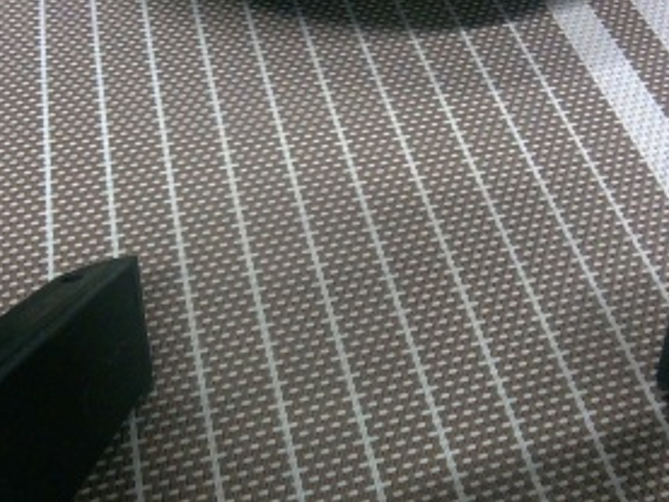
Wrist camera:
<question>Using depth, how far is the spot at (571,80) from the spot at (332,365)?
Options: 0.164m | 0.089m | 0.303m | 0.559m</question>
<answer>0.089m</answer>
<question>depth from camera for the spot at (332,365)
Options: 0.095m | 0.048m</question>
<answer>0.095m</answer>
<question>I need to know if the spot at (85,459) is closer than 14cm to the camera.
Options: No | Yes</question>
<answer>Yes</answer>
